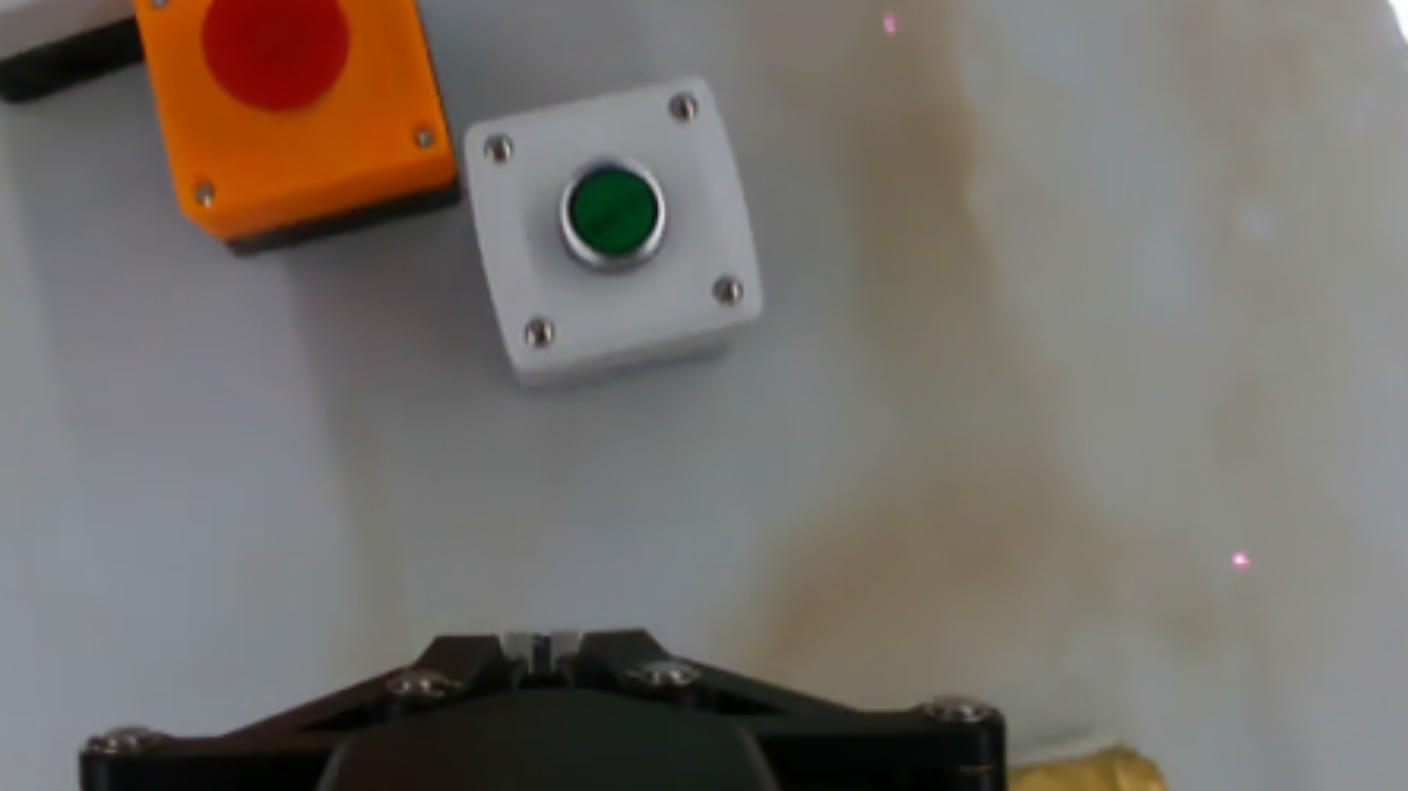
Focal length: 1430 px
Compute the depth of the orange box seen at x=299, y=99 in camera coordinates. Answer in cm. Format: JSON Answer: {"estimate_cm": 38.9}
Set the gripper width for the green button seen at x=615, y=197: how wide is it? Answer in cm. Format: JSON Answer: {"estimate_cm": 2.5}
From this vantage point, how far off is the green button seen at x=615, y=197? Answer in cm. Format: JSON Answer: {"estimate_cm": 38.3}
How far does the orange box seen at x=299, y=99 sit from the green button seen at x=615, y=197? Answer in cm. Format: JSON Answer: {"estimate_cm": 9.0}
